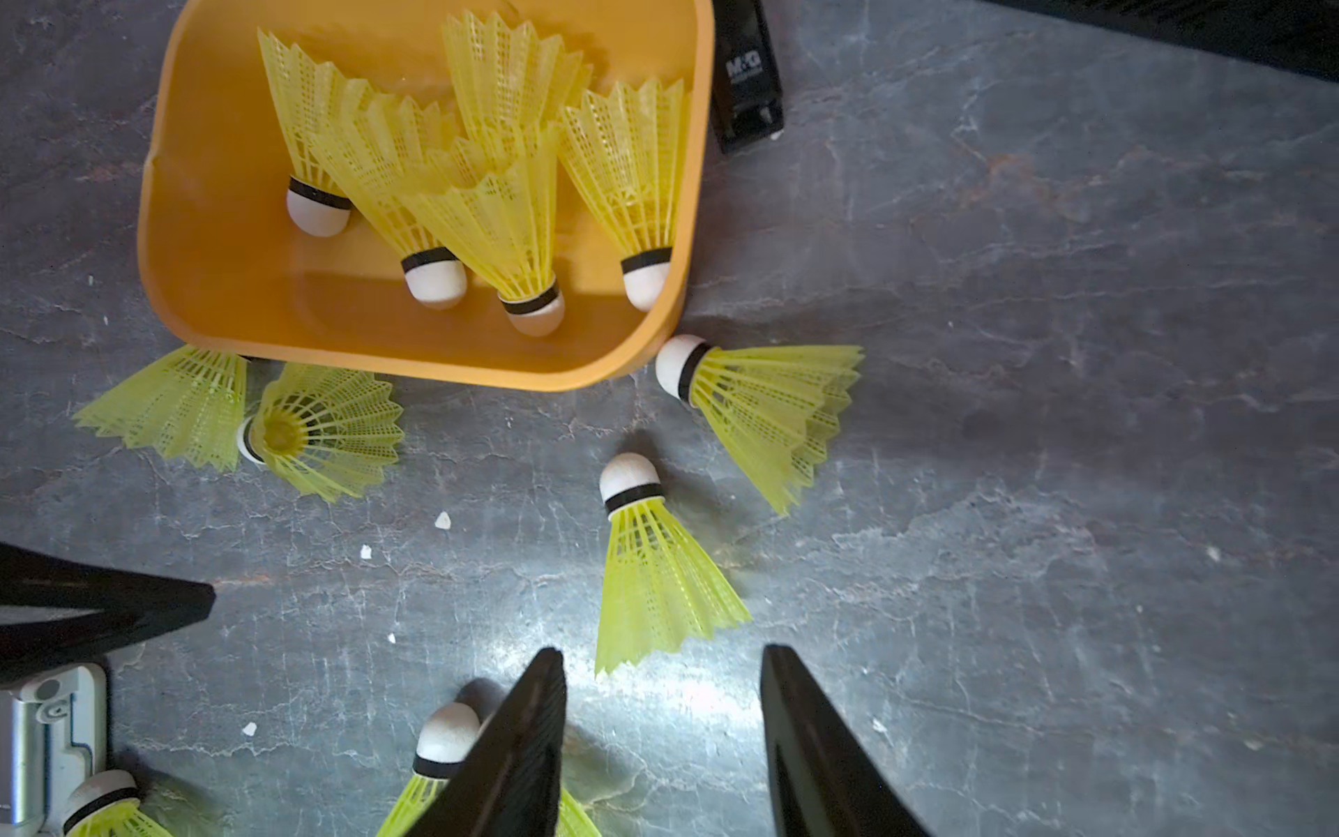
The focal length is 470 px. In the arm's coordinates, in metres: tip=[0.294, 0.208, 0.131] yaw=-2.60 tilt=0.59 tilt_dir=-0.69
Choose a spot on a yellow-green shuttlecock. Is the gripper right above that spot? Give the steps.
Yellow-green shuttlecock: at (174, 408)
Spot straight below the gripper: (712, 573)
Error right in the image ≈ -0.261 m
Error up in the image ≈ 0.060 m
Image right, in the arm's axes = (cos(yaw), sin(yaw)) = (cos(-2.60), sin(-2.60)) = (-0.857, -0.516)
Image up, in the arm's axes = (-sin(yaw), cos(yaw)) = (0.516, -0.857)
Move = error right × image right + error up × image up = -0.261 × (-0.857, -0.516) + 0.060 × (0.516, -0.857) = (0.255, 0.083) m
Target = tip + move = (0.294, 0.208) + (0.255, 0.083) = (0.549, 0.291) m
Distance to move = √(0.255² + 0.083²) = 0.268 m
Lined up (within 0.02 m)? 0.268 ≥ 0.02, so no
